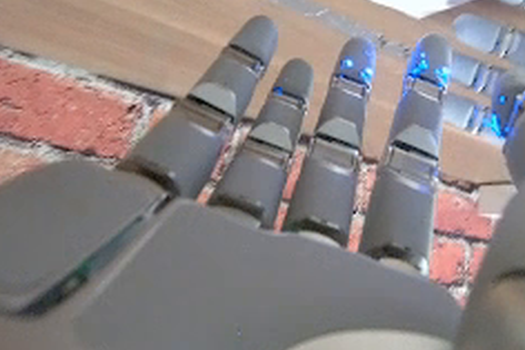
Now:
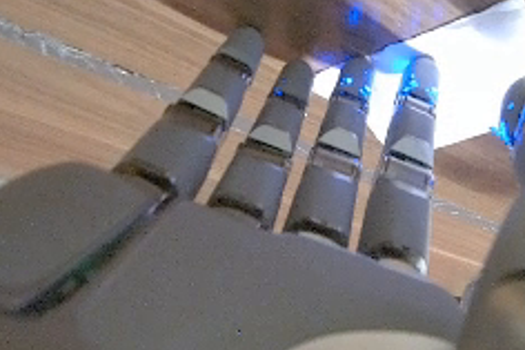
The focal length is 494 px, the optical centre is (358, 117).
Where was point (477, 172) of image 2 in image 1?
hidden
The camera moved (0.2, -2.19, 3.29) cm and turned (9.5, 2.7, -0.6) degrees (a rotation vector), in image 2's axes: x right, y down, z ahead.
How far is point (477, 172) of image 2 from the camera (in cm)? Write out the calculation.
Same point in image 1: hidden, so can't triangulate
Estimated depth ≈ 29.5 cm
